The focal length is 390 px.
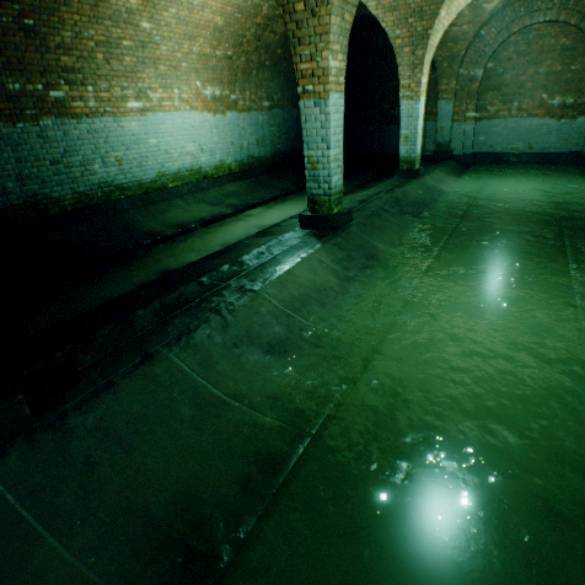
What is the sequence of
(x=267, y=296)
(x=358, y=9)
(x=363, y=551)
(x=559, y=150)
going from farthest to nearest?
1. (x=559, y=150)
2. (x=358, y=9)
3. (x=267, y=296)
4. (x=363, y=551)

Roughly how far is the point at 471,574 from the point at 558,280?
13.6ft

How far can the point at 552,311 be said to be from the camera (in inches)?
163

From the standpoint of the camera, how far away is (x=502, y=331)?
12.7ft

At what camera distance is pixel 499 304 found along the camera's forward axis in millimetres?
4394

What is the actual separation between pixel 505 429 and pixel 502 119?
43.1 feet

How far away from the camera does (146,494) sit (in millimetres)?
2267

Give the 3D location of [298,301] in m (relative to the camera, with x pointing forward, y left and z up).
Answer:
(4.17, -0.07, -0.09)

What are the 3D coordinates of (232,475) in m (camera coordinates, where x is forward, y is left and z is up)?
(2.39, 0.35, -1.09)

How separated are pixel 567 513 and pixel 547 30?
14.1 metres

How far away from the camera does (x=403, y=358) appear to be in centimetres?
359

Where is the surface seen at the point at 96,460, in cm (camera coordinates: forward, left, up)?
(237, 114, -98)

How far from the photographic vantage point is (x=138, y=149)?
8.59 metres

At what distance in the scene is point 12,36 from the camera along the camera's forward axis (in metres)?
6.17

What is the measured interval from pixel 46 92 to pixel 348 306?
653 centimetres

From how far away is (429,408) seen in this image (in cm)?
296

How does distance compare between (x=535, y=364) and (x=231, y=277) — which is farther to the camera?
(x=231, y=277)

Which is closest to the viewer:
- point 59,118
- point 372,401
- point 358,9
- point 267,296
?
point 372,401

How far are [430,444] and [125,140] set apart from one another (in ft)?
27.3

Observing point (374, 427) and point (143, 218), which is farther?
point (143, 218)

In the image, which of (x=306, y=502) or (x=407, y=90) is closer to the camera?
(x=306, y=502)

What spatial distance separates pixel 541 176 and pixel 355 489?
41.6 feet

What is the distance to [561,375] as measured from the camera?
3.19 m
